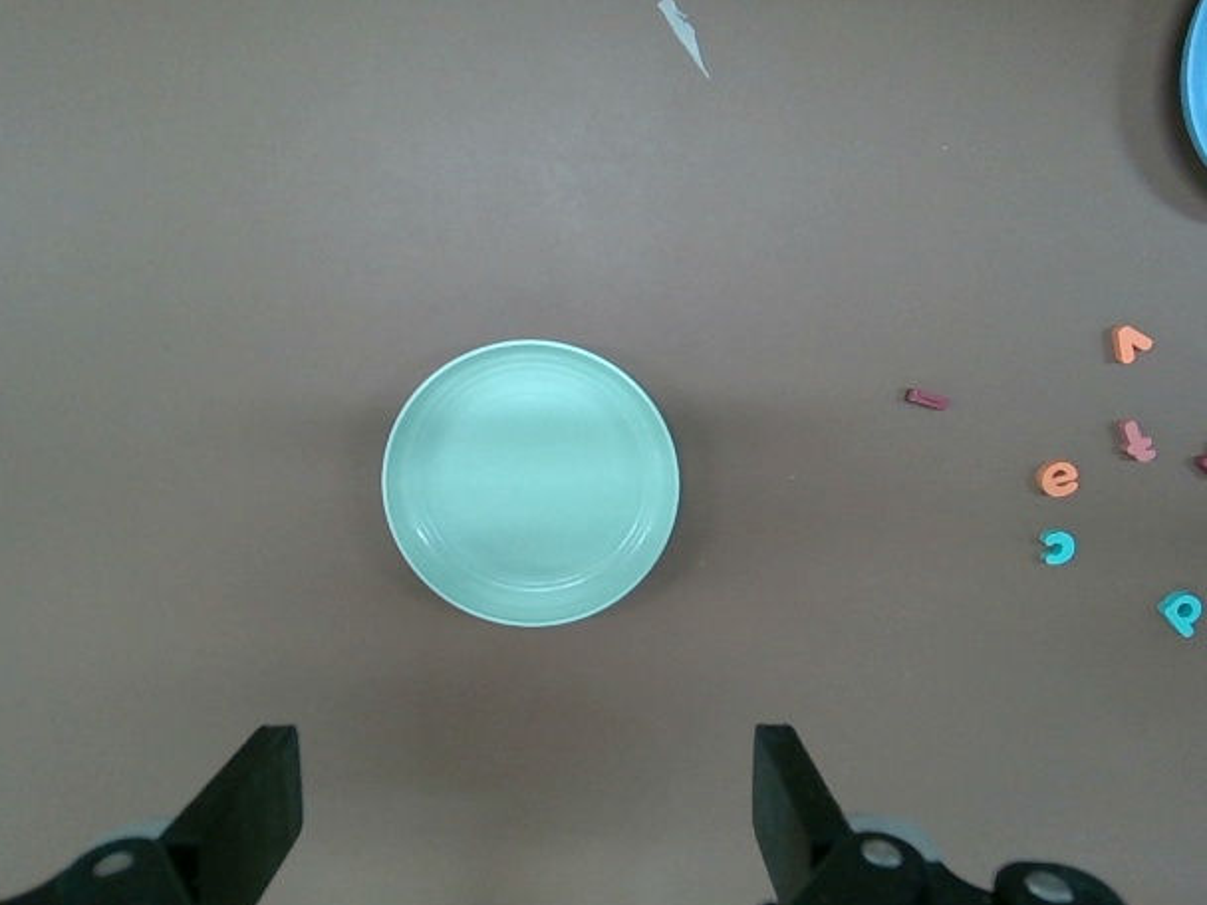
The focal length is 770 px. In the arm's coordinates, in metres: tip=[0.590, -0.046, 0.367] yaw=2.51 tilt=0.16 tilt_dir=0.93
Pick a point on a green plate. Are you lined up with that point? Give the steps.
Green plate: at (529, 467)
Spot straight below the gripper: (562, 411)
Gap right in the picture ≈ -0.024 m
Gap up in the picture ≈ -0.039 m
Picture right, in the arm's axes = (cos(yaw), sin(yaw)) = (cos(2.51), sin(2.51)) = (-0.807, 0.590)
Picture up, in the arm's axes = (-sin(yaw), cos(yaw)) = (-0.590, -0.807)
Move = gap right × picture right + gap up × picture up = -0.024 × (-0.807, 0.590) + (-0.039) × (-0.590, -0.807) = (0.042, 0.017) m
New position = tip + move = (0.590, -0.046) + (0.042, 0.017) = (0.632, -0.029) m
Length of the move = √(0.042² + 0.017²) = 0.045 m
Lined up (within 0.02 m)? 0.045 ≥ 0.02, so no
